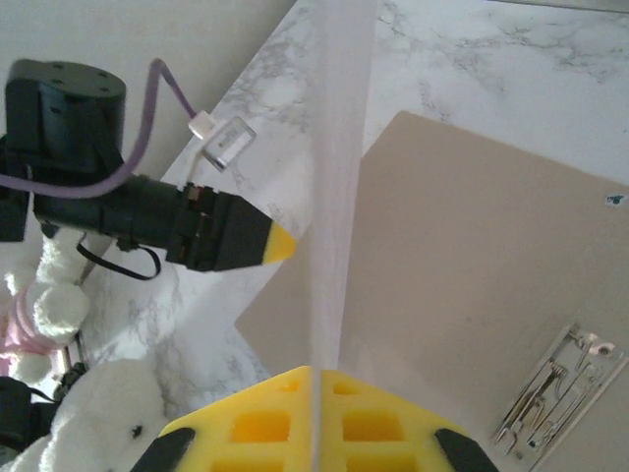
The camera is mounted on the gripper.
Depth comparison between the spot at (245, 130) and the spot at (607, 345): which is farther? The spot at (245, 130)
How far apart are the folder at (472, 265) and the spot at (245, 130) in real space, point to point? Approx. 0.219 m
Depth reading at the folder at (472, 265)? Approx. 0.319 m
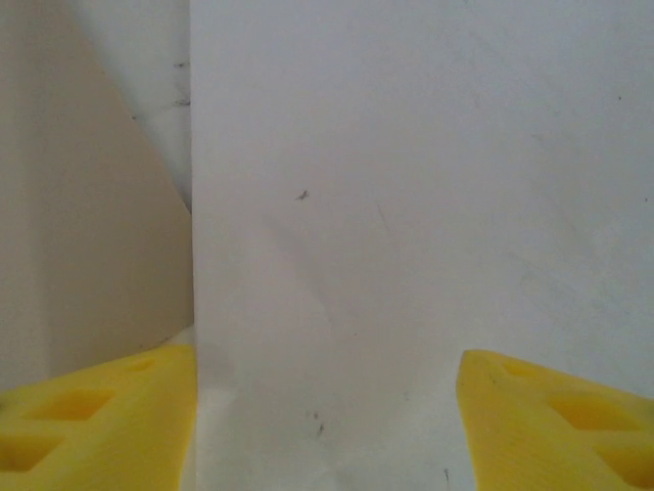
Depth comparison between the folder at (72, 205) and the files at (409, 205): which is farther? The files
How far apart are the spot at (135, 432) and the files at (409, 205) in real space, point to point? Approx. 0.084 m
Depth reading at the spot at (135, 432)? Approx. 0.066 m
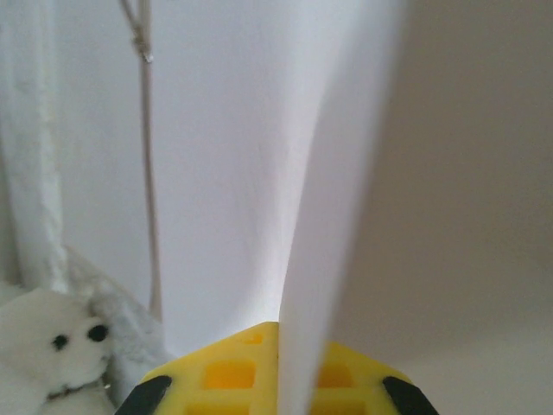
Depth comparison between the spot at (97, 93) and the spot at (380, 328): which is farther? The spot at (97, 93)
How far apart are the spot at (68, 264) and the sheet at (324, 199) in real space, point to point? Approx. 0.414 m
Depth reading at the spot at (333, 126)? Approx. 0.147 m
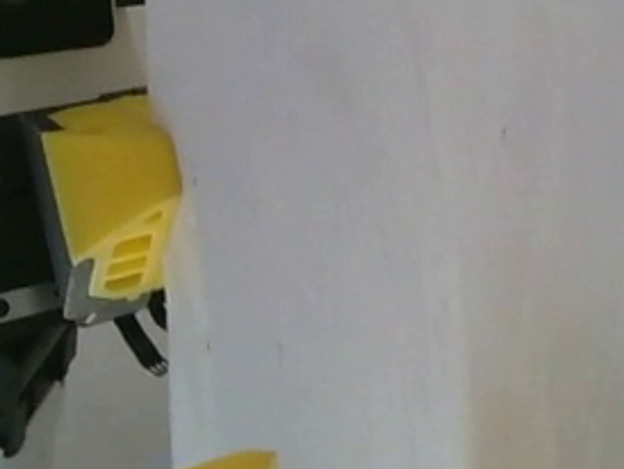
Depth comparison between the spot at (19, 162) and the spot at (206, 69): which is farther? The spot at (19, 162)
How far apart are the spot at (23, 410) and the spot at (19, 162) in real space, point to point? Approx. 0.162 m
Depth reading at the spot at (240, 76)? Approx. 0.168 m
